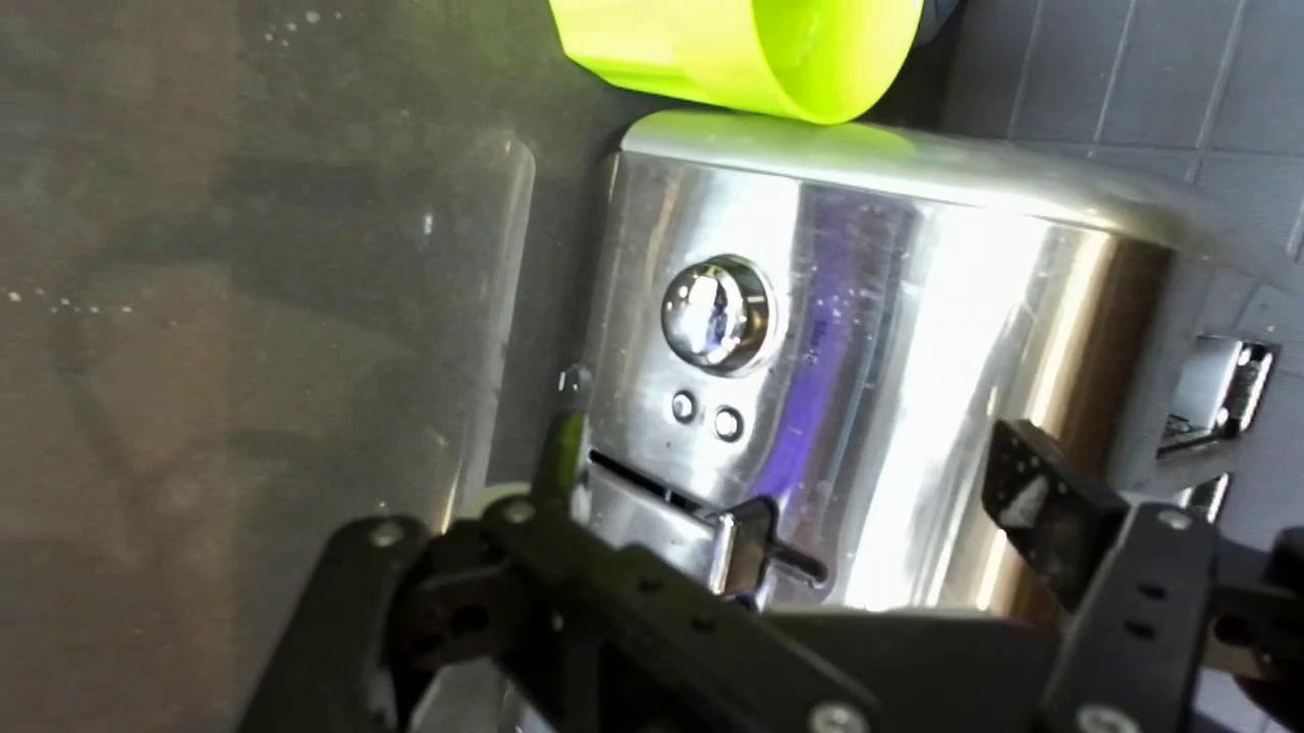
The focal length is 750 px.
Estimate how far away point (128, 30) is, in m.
0.21
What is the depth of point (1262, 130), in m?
0.35
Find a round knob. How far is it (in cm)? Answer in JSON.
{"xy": [717, 303], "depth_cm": 23.2}
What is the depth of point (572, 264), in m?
0.32
